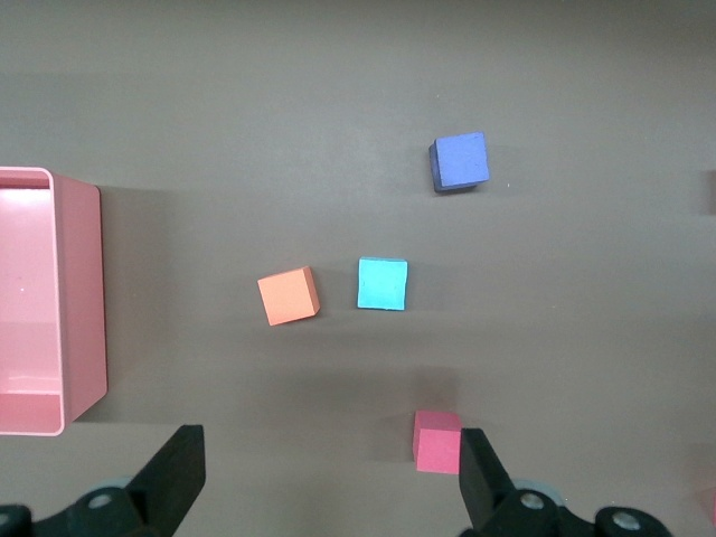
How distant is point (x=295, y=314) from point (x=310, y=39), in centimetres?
roughly 36.2 centimetres

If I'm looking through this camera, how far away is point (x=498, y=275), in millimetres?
roughly 596 millimetres

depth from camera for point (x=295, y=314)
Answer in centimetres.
roughly 54.2 centimetres

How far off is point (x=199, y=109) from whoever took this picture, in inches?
roughly 22.9 inches

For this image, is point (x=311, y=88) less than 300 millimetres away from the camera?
no

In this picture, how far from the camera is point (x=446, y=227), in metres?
roughly 0.590 metres

